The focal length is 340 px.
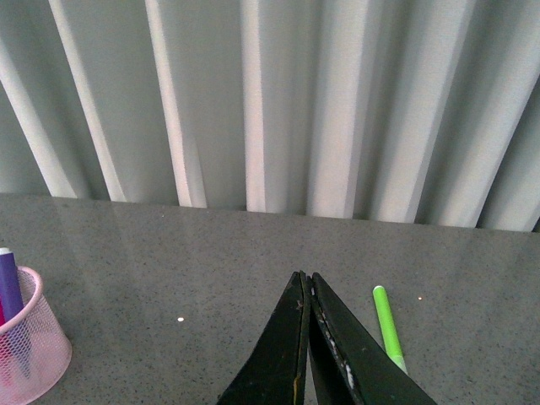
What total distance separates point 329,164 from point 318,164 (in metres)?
0.021

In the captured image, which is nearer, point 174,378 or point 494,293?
point 174,378

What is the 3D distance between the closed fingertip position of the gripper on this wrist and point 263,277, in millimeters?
358

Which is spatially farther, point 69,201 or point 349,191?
point 69,201

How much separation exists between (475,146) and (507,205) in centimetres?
12.9

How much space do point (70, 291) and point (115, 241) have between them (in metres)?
0.104

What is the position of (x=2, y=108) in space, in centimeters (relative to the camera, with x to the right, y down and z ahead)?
(-45.4, -16.7, 56.5)

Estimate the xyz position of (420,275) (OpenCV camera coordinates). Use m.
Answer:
(0.205, 0.094, 0.457)

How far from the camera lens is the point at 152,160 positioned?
1.952ft

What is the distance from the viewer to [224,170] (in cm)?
59.2

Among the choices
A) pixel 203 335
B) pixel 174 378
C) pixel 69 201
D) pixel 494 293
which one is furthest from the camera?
pixel 69 201

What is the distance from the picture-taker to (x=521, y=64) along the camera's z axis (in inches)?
16.19

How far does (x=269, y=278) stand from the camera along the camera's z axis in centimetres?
44.9

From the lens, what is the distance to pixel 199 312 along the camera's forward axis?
15.75 inches

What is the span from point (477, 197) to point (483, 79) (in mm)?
177

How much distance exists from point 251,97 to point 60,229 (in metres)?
0.373

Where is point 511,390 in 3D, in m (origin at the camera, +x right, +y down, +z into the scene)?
(0.233, 0.177, 0.322)

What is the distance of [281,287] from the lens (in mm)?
436

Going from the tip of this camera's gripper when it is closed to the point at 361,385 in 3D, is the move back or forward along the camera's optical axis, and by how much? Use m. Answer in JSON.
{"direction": "back", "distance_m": 0.042}

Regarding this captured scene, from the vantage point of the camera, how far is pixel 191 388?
32.1 cm

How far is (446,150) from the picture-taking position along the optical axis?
53.3cm

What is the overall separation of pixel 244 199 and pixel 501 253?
1.381 feet

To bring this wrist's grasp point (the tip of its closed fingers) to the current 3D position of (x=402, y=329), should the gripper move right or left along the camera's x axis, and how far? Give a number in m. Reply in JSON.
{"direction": "right", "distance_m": 0.142}

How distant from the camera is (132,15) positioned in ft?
1.528

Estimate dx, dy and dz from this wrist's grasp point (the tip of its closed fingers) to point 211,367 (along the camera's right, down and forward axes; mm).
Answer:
(-68, 141, 239)

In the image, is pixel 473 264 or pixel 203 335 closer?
pixel 203 335

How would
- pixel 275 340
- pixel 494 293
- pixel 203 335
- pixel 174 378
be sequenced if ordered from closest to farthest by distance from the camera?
1. pixel 275 340
2. pixel 174 378
3. pixel 203 335
4. pixel 494 293
